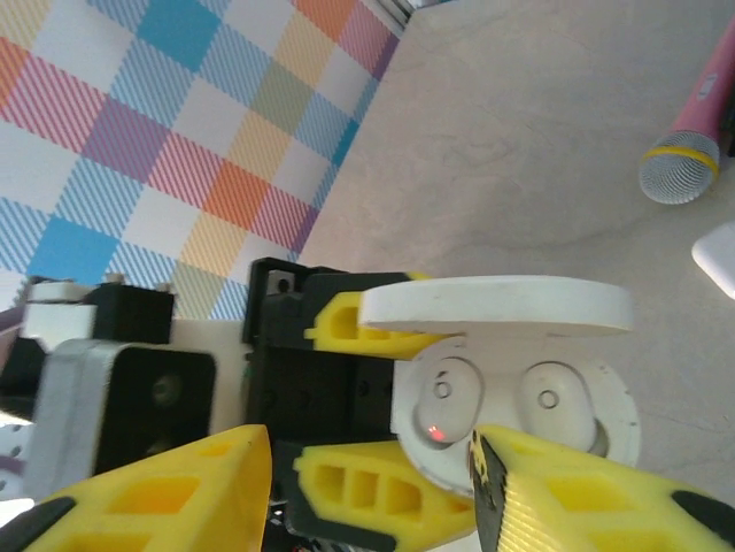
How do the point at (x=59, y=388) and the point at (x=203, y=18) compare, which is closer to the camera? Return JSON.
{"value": "point at (x=59, y=388)"}
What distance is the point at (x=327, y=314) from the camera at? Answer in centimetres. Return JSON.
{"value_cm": 14.6}
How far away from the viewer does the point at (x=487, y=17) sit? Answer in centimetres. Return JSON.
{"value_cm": 62.0}
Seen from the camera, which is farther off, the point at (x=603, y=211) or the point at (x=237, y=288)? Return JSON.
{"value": "point at (x=237, y=288)"}
